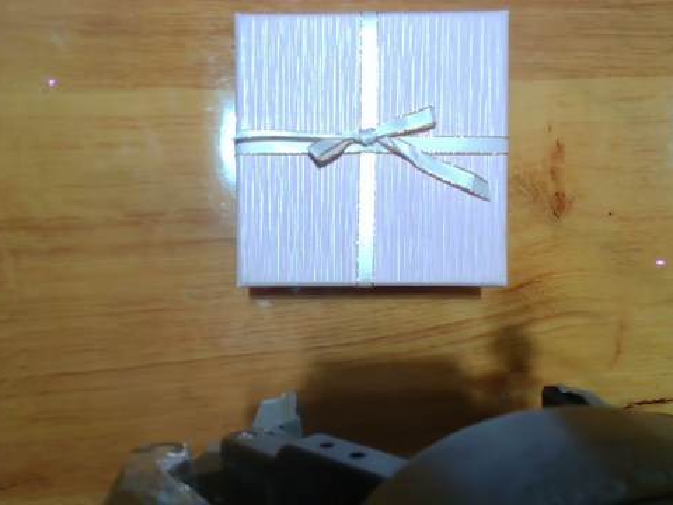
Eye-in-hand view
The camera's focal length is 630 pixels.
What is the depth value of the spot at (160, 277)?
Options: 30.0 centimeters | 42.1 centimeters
42.1 centimeters
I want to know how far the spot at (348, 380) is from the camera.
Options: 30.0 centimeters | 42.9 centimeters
42.9 centimeters
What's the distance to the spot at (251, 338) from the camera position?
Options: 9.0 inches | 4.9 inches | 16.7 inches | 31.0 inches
16.7 inches
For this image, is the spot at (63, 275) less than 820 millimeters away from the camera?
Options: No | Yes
Yes
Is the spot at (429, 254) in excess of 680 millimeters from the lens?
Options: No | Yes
No
